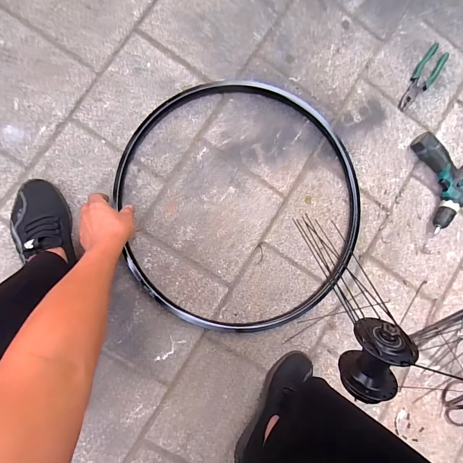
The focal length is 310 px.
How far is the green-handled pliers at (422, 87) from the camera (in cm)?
82.1
